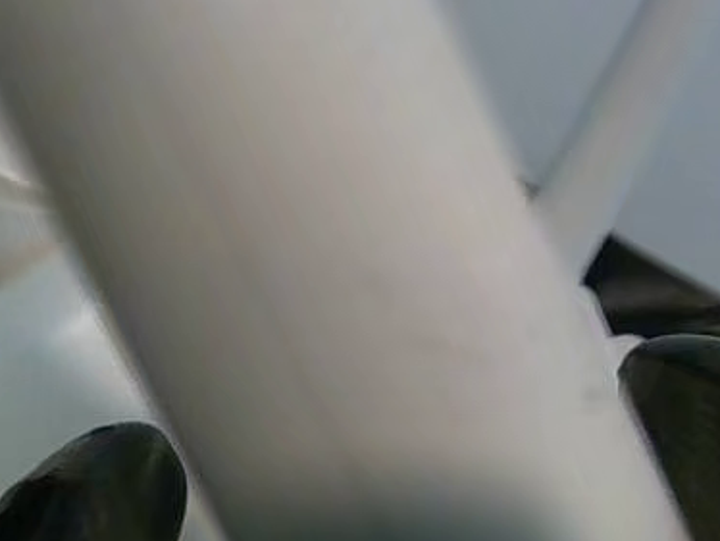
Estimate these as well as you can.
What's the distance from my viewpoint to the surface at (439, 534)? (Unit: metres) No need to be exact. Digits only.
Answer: 0.07
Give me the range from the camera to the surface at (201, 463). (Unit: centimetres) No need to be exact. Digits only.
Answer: 8
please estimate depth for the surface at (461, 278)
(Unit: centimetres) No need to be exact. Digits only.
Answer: 7
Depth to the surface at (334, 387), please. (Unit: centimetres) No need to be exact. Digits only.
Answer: 7
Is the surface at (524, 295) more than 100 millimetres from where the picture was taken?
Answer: nope
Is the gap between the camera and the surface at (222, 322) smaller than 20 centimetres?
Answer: yep
